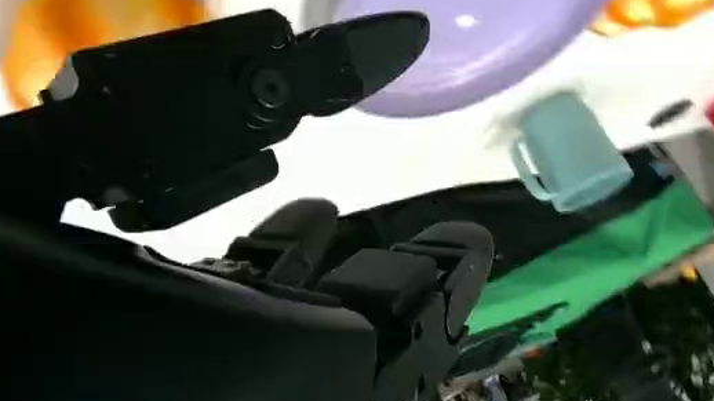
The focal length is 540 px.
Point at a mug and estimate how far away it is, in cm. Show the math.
Position in the image: (561, 144)
Opposite edges: (523, 182), (603, 129)
Size in pixels = sqrt((603 - 523)**2 + (182 - 129)**2) = 96 px
True size ~ 9.2 cm
Depth = focal length * true size / size in pixels = 540 * 9.2 / 96 = 51.8 cm
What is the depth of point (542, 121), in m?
0.518
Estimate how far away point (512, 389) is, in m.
5.227
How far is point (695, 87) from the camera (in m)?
0.642
